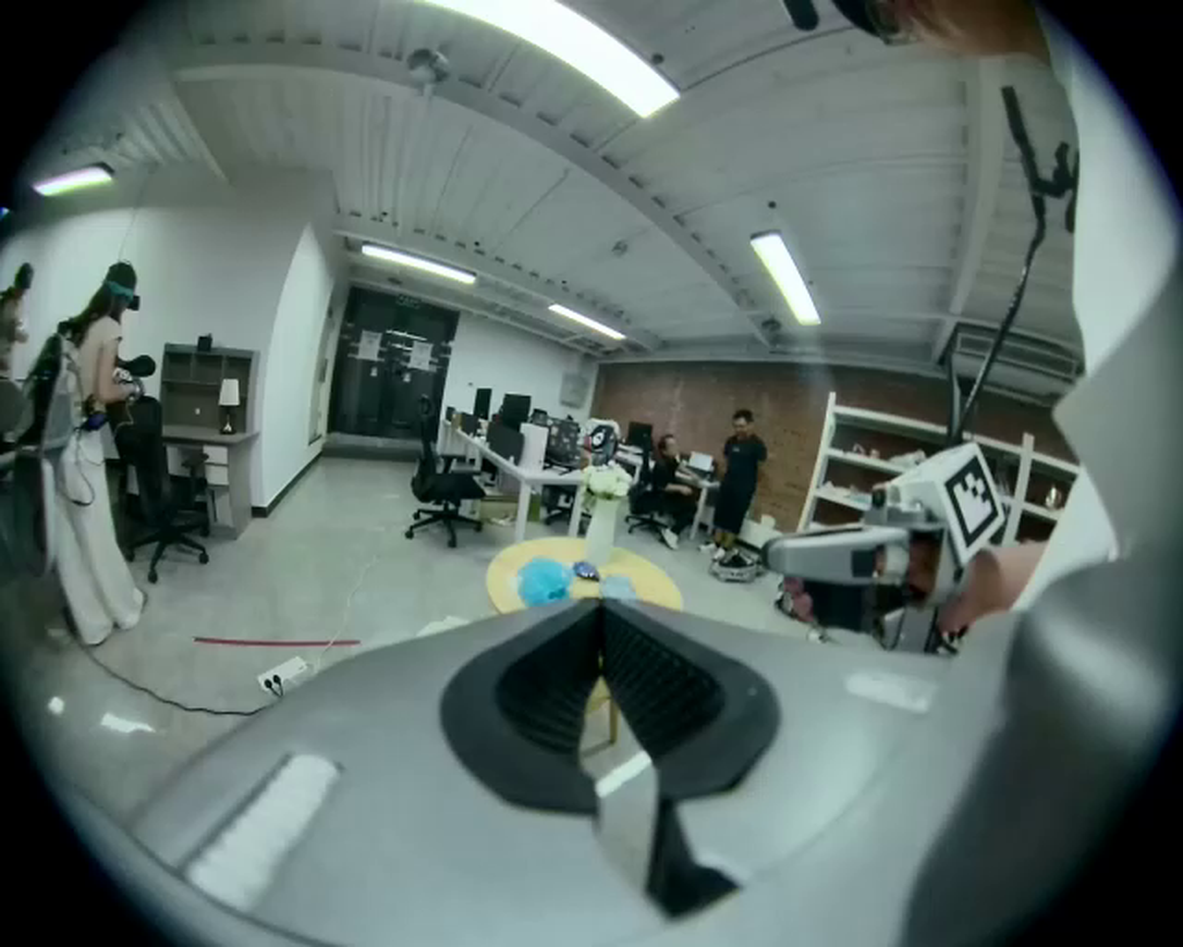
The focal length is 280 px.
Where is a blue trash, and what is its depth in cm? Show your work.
Location: (544, 579)
Opposite edges: (518, 582), (572, 582)
Apparent size = 572 - 518 = 54 px
Physical size ~ 13.8 cm
Distance = focal length * physical size / apparent size = 280 * 13.8 / 54 = 71.6 cm
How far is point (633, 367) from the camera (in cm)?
544.9
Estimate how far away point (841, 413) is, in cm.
218.5
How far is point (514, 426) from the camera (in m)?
2.272
